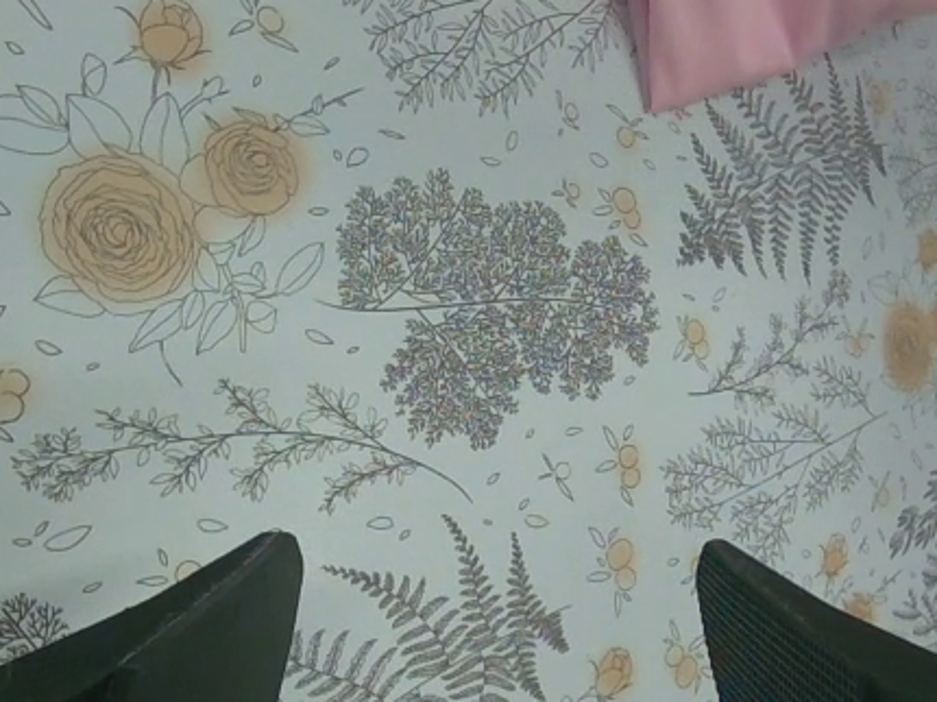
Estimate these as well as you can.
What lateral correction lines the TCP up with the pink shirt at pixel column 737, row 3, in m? right 0.09 m
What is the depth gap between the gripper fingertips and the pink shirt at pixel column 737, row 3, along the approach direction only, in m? 0.26 m
